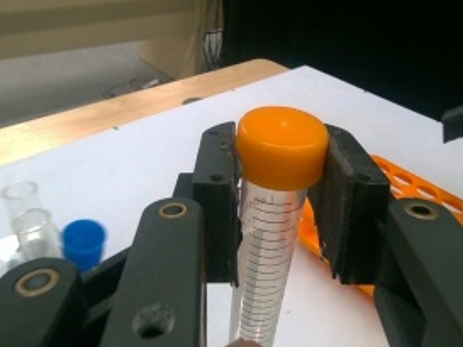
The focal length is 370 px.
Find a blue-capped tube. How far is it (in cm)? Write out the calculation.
Location: (85, 242)
Opposite edges: (63, 247), (103, 243)
Size in pixels = sqrt((103 - 63)^2 + (247 - 243)^2) = 40 px
True size: about 1.4 cm
Depth = focal length * true size / size in pixels = 370 * 1.4 / 40 = 12.9 cm
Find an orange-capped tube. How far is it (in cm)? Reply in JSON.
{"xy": [275, 200], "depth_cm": 9.7}
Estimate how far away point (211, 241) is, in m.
0.08
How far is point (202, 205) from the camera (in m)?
0.08
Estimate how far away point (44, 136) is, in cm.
43.7
